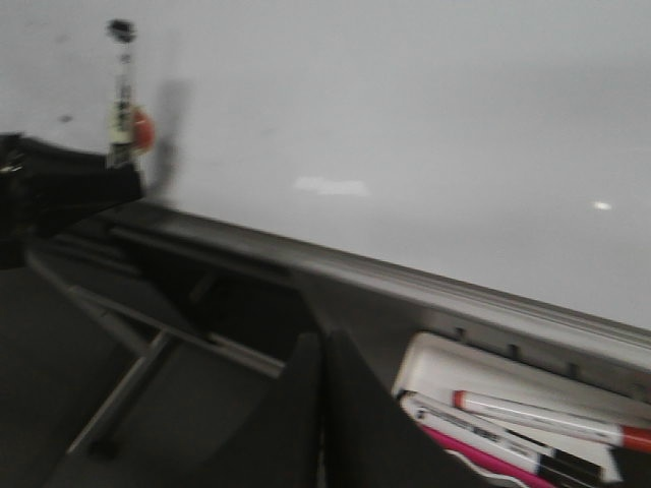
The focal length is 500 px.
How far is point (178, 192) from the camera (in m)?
0.39
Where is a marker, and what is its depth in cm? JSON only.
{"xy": [559, 468], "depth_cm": 33.4}
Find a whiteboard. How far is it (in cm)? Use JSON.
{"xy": [464, 139], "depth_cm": 26.4}
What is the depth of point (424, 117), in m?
0.27
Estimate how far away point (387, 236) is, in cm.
29.7
